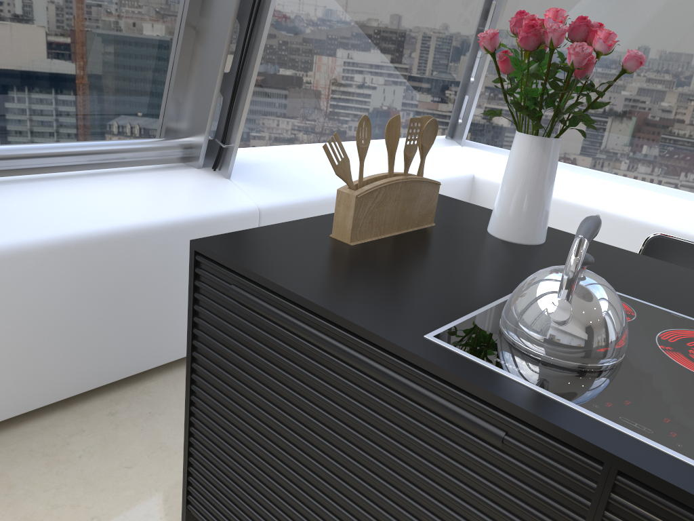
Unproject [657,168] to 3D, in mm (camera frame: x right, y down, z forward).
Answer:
(1775, -525, 3433)

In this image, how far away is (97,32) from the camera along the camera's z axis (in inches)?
83.3

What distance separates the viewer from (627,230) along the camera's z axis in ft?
10.3

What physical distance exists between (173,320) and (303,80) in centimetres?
137

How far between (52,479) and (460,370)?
4.66ft

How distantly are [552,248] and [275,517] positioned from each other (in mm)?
977

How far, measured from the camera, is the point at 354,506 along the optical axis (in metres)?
1.15

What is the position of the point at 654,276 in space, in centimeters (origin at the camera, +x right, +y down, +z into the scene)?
(77, 4, 150)

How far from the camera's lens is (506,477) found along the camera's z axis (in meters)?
0.91

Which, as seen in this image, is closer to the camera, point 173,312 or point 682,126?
point 173,312

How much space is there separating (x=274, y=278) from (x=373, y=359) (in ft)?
0.91

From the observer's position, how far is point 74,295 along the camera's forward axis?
77.1 inches

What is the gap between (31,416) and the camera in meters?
2.04

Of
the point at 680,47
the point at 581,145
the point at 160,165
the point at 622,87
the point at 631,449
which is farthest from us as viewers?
the point at 581,145

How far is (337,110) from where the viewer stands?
3.27 metres

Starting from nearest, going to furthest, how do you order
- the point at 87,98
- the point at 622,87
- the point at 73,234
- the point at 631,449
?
the point at 631,449, the point at 73,234, the point at 87,98, the point at 622,87

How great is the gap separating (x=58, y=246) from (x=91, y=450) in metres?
0.66

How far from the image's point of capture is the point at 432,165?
3551mm

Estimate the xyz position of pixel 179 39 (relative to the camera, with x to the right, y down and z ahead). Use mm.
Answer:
(-656, -863, 2350)

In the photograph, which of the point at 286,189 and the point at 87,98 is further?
the point at 286,189

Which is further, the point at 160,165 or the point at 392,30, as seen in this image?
the point at 392,30

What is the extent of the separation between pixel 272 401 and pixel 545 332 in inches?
23.2

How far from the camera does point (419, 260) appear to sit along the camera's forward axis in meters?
1.40
